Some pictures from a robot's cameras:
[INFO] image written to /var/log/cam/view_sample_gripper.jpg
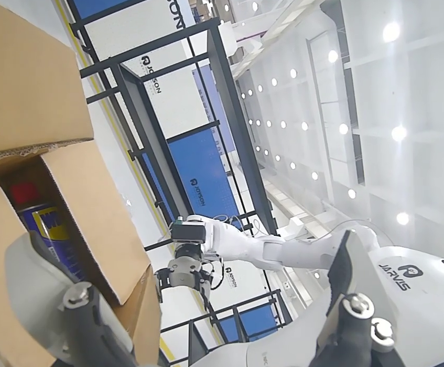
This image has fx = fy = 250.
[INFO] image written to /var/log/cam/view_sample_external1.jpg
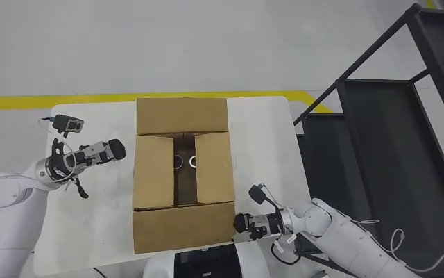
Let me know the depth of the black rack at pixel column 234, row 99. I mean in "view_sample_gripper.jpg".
Depth: 0.91 metres.

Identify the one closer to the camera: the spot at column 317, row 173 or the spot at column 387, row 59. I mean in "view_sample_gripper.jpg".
It looks like the spot at column 387, row 59 is nearer.

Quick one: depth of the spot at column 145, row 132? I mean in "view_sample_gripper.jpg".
I'd say 0.90 metres.

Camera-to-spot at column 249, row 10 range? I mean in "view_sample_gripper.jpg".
I'd estimate 5.79 metres.

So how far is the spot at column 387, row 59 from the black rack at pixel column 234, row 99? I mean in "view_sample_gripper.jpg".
approx 4.63 metres

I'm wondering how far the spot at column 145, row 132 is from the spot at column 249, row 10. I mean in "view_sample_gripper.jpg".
Looks like 6.07 metres.

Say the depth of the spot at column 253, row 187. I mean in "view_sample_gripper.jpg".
About 1.07 metres from the camera.

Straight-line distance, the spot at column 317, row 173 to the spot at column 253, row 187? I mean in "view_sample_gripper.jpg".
Somewhere around 5.39 metres.

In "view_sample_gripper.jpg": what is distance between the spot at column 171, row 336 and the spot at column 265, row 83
My estimate is 6.13 metres.

